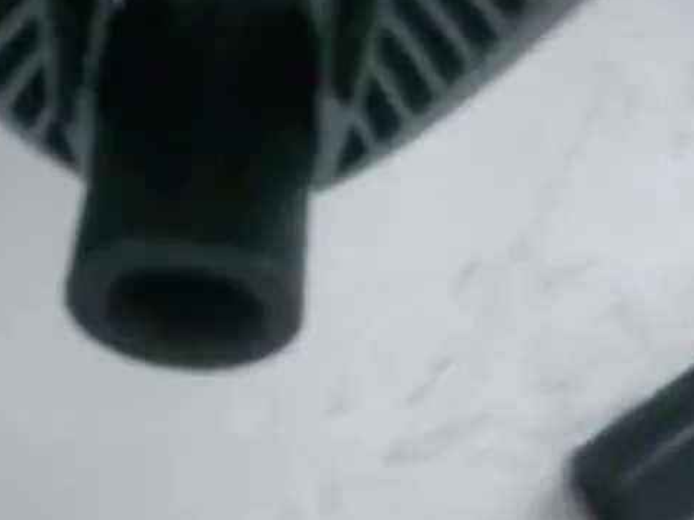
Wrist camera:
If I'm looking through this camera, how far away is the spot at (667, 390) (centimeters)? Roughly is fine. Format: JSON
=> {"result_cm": 21}
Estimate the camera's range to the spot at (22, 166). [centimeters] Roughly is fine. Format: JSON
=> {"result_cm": 21}
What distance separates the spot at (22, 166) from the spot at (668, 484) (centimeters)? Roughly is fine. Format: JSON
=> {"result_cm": 23}
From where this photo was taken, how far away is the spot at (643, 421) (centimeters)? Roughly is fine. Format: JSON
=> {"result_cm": 21}
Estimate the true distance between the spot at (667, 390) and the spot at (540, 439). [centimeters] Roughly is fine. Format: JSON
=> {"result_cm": 4}
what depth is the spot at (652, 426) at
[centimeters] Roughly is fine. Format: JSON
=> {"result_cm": 21}
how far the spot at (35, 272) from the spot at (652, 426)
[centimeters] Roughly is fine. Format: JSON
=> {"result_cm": 21}
